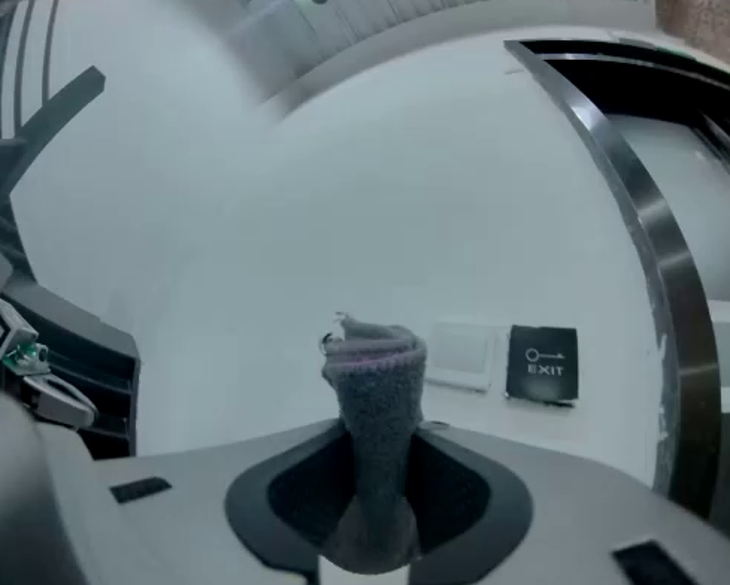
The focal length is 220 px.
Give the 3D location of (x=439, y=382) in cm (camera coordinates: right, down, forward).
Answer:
(8.8, 10.7, 24.5)

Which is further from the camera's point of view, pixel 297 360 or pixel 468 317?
pixel 297 360

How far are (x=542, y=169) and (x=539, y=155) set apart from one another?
0.041 meters

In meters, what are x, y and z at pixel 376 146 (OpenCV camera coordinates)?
(0.027, -0.383, 0.539)

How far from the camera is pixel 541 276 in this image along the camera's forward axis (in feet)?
0.752

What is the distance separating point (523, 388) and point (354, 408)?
8.28 inches

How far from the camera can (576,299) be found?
0.193 meters

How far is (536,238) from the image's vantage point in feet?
0.825

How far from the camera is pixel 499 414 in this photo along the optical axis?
19.6cm

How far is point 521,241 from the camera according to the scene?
262 millimetres

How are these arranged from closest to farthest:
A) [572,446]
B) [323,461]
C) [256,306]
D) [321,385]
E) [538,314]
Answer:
[323,461] → [572,446] → [538,314] → [321,385] → [256,306]

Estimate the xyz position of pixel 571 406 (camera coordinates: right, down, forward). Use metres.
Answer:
(0.206, 0.114, 0.158)

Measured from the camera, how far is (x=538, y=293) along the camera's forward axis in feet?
0.733

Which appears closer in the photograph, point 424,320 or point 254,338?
point 424,320

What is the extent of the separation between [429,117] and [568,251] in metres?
0.517

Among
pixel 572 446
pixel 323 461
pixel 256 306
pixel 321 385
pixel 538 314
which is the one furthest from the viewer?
pixel 256 306

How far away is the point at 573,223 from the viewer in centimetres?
22.7

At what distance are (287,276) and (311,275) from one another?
2.69 inches

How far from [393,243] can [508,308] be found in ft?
0.698

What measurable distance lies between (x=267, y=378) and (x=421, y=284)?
315 millimetres

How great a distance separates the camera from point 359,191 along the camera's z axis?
1.588ft

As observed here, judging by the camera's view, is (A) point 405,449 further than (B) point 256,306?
No

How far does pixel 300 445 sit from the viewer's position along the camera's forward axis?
6.9 centimetres
